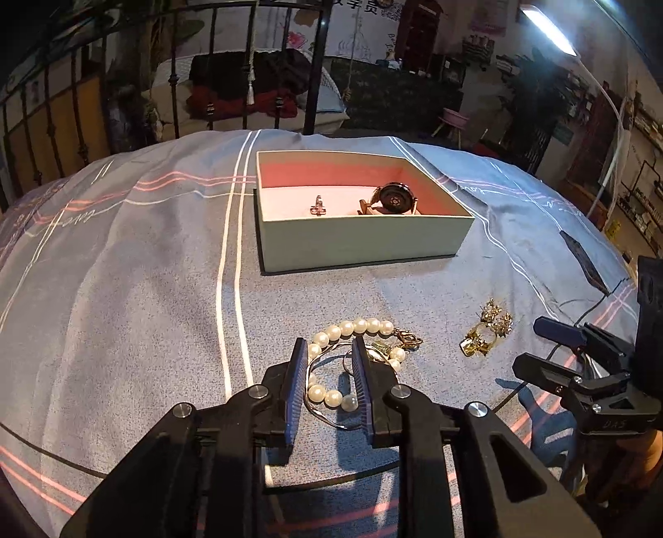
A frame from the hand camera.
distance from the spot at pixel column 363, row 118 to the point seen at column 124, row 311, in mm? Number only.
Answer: 2616
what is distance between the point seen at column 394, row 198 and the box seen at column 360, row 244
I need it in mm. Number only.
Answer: 106
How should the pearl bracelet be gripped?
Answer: Gently, without pulling the strand
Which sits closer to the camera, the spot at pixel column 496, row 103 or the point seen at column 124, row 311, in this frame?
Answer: point seen at column 124, row 311
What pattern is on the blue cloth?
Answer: It has thin white and pinkish-red lines crossing it.
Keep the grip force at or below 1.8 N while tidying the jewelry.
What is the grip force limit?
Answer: 1.8 N
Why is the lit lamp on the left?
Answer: It isn't; it's at the upper right.
